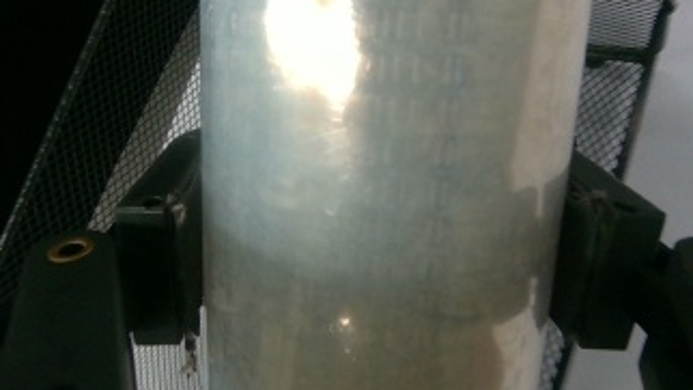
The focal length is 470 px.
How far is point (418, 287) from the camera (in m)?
0.063
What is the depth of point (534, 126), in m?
0.063
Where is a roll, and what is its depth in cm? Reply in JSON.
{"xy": [399, 138], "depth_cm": 5.9}
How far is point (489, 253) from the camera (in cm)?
6.4
